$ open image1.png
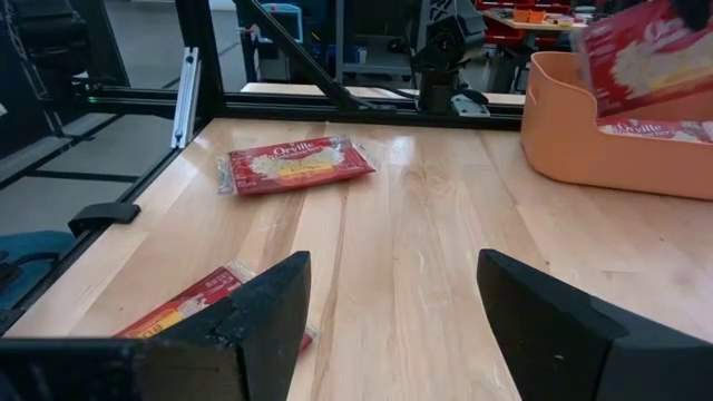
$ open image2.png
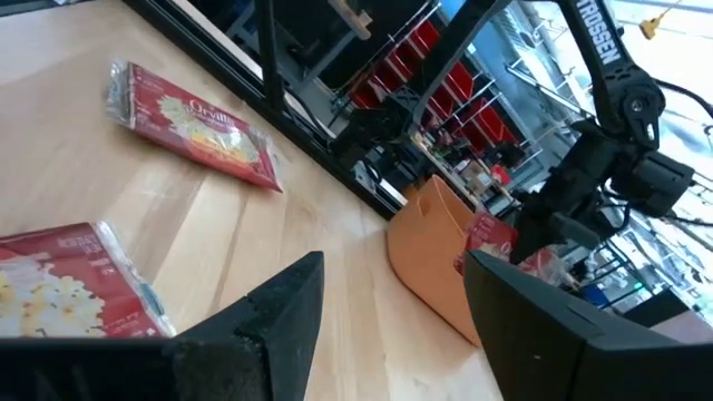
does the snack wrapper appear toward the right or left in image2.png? left
